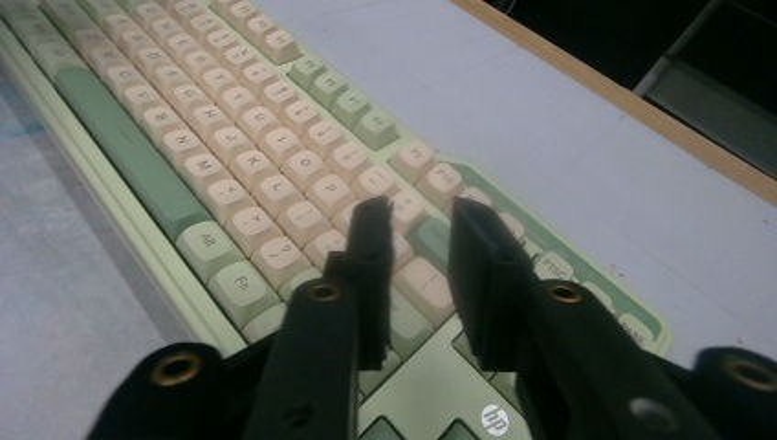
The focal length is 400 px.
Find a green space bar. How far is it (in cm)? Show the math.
Location: (160, 189)
Opposite edges: (112, 161), (145, 137)
Size in pixels = √((145 − 112)² + (161 − 137)²) = 41 px
Physical size ≈ 1.7 cm
Distance from the camera = focal length × physical size / size in pixels = 400 × 1.7 / 41 = 16.6 cm
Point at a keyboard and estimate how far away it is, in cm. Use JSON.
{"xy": [228, 142], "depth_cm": 18.5}
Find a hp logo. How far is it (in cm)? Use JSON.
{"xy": [495, 418], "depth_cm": 14.0}
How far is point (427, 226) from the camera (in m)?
0.175
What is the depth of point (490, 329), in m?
0.079
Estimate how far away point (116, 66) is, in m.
0.201
